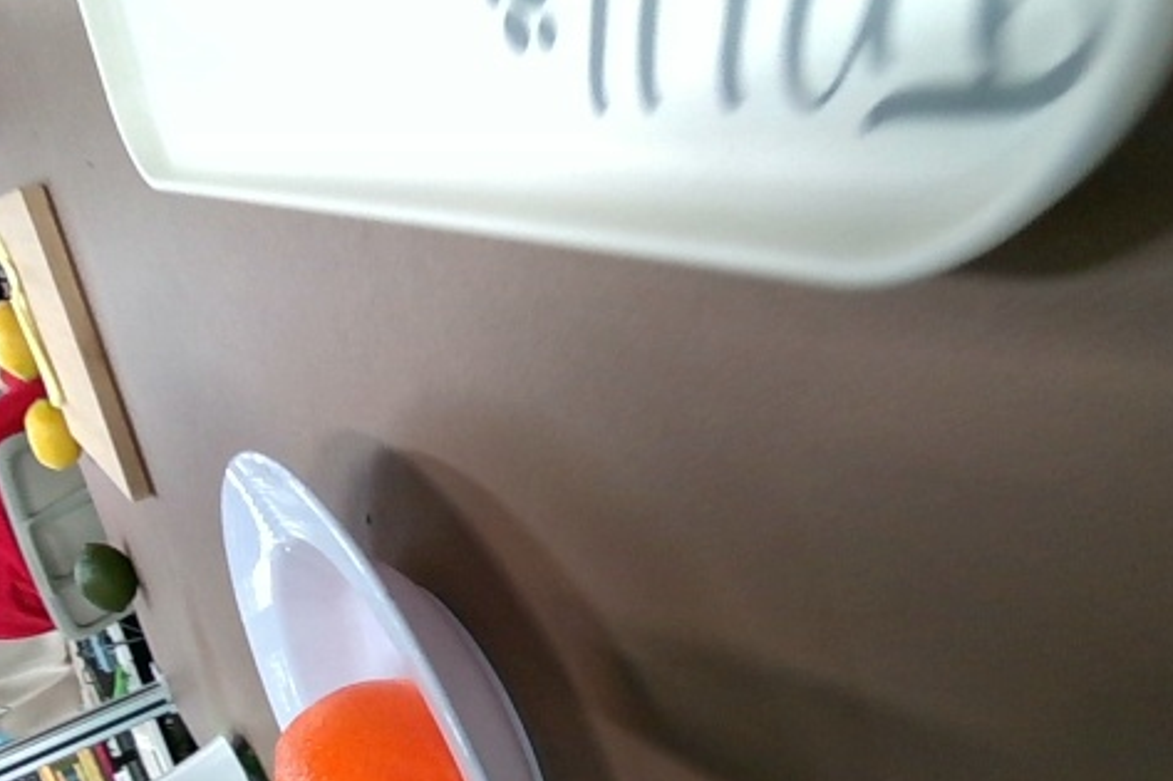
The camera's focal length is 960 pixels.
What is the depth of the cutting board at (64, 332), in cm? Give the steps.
True size ≈ 24.2 cm
Edge pixels: (12, 191), (127, 498)
Size in the image = sqrt((127 - 12)^2 + (498 - 191)^2) = 328 px
Depth = focal length * true size / size in the image = 960 * 24.2 / 328 = 70.8 cm
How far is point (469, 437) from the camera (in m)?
0.238
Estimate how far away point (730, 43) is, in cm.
12.4
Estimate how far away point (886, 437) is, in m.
0.130
